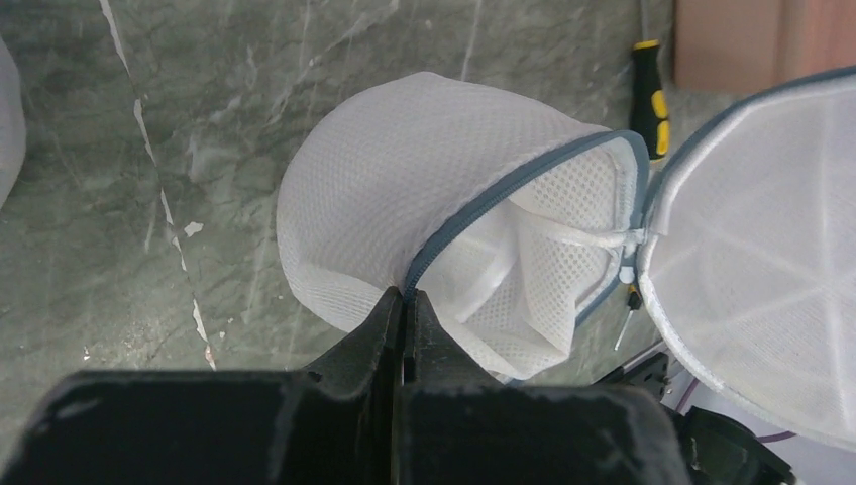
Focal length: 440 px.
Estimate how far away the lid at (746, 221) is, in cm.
19.7
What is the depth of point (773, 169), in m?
0.18
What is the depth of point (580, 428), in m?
0.03
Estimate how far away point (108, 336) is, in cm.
20.7
